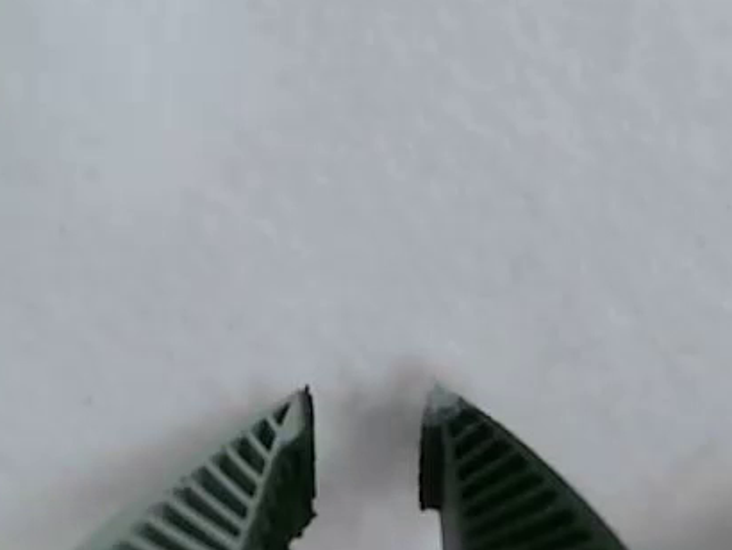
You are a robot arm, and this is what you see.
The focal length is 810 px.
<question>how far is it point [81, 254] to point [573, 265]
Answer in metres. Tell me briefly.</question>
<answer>0.08 m</answer>
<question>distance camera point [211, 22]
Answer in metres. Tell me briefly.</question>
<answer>About 0.12 m from the camera.</answer>
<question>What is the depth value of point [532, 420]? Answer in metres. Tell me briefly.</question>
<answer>It's roughly 0.13 m from the lens.</answer>
